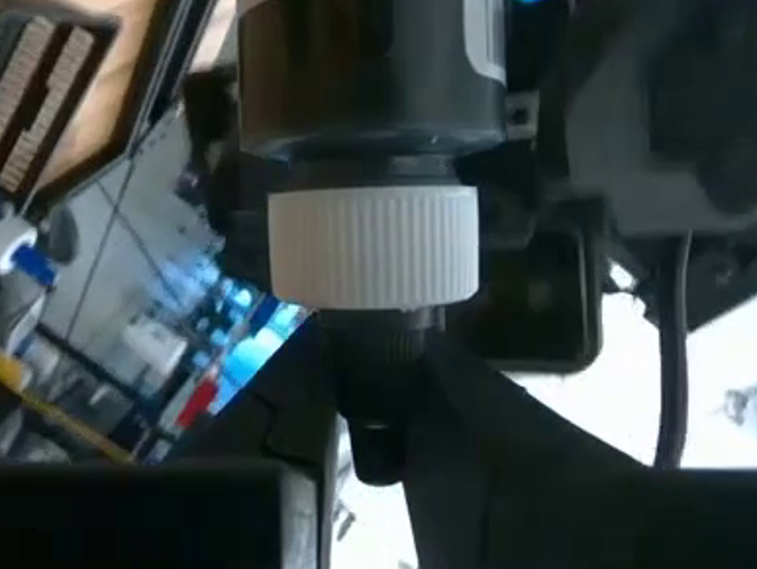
Query: What's the actual width across the white cap at [373, 244]?
Result: About 0.6 inches.
Query: Please tell me how long the white cap at [373, 244] is.
Result: About 1.1 inches.
Query: The white cap at [373, 244] — depth?
Result: About 3.3 inches.
